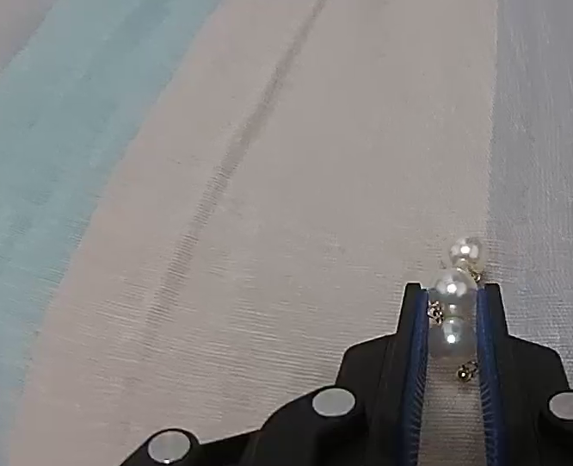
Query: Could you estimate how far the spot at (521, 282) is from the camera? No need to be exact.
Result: 14 cm.
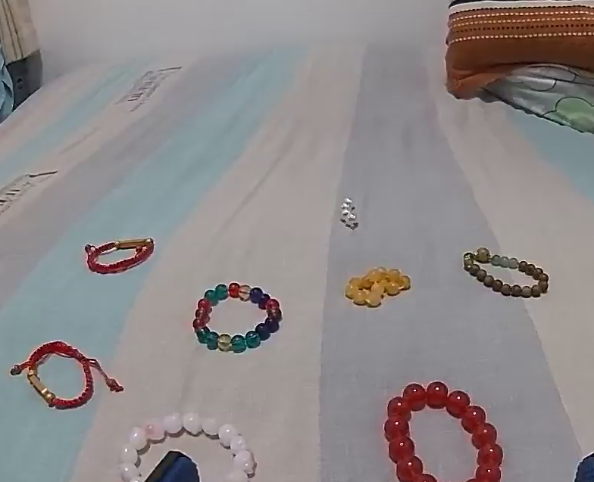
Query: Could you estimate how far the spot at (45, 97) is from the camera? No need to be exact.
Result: 116 cm.
